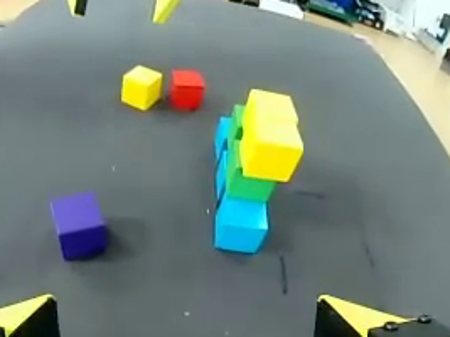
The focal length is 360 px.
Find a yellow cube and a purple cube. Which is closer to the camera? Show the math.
Yellow cube: at (142, 86), depth ≈ 33.7 cm
Purple cube: at (78, 218), depth ≈ 21.1 cm
Comparison: 21.1 < 33.7
Answer: purple cube
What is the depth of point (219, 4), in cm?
65.5
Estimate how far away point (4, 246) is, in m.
0.216
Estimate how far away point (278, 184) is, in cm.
31.2
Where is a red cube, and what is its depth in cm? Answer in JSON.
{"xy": [186, 83], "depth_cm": 35.1}
